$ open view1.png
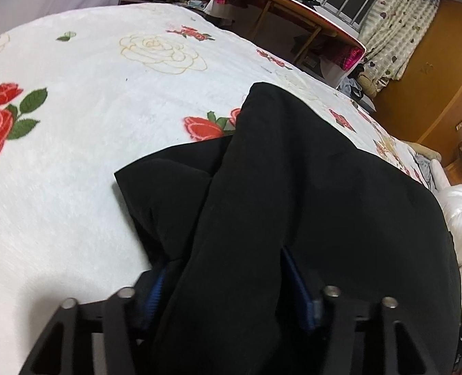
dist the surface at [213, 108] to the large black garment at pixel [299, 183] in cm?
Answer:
16.7 cm or so.
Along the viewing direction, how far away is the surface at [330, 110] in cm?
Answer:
It's roughly 53.1 cm from the lens.
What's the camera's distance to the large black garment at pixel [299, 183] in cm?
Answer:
Around 14.7 cm.
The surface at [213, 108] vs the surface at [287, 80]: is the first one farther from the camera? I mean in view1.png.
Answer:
no
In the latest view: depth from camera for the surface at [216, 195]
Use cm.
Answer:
Approximately 11.3 cm.
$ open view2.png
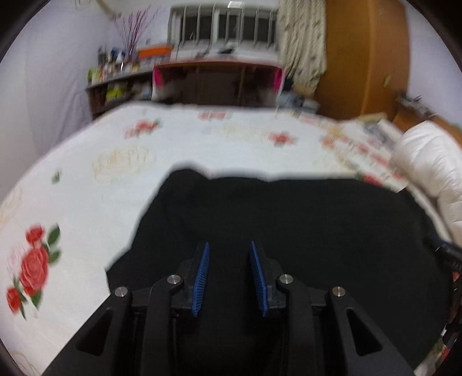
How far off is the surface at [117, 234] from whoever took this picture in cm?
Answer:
That's 23.0 cm.
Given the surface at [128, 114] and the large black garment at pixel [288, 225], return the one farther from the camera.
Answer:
The surface at [128, 114] is the farther one.
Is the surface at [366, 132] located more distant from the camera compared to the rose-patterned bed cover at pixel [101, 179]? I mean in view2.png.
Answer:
yes
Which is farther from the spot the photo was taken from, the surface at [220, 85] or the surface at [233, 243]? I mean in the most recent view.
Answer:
The surface at [220, 85] is further away.
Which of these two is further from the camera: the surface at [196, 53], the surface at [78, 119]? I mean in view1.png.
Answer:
The surface at [196, 53], it's more distant.
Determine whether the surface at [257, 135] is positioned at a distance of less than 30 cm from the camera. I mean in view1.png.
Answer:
yes
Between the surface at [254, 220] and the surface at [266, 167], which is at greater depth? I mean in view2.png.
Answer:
The surface at [266, 167] is the farther one.
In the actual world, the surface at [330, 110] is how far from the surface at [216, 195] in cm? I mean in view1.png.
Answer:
Somewhere around 55.8 cm.
